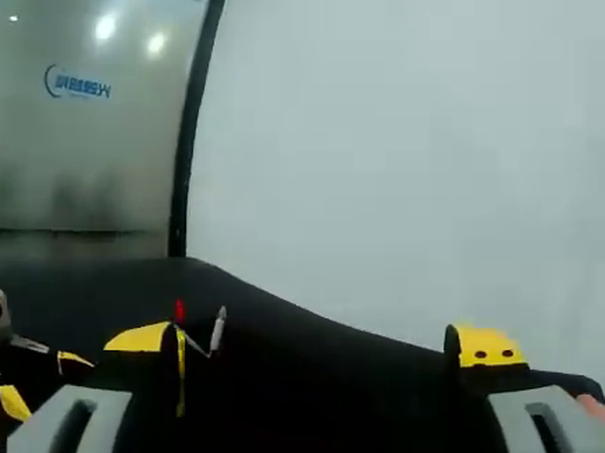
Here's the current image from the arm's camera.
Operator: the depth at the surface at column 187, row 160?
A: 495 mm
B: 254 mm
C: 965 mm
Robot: C
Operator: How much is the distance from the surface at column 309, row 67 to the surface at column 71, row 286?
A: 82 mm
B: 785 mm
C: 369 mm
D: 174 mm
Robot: B
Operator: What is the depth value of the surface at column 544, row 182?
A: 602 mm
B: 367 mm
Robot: B
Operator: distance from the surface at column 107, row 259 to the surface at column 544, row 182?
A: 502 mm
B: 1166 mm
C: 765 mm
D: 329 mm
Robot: B
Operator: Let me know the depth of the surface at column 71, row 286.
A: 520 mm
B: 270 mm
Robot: A
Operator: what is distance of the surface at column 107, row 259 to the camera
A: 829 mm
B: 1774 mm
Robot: A
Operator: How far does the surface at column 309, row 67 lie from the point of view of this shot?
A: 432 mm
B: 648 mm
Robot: B
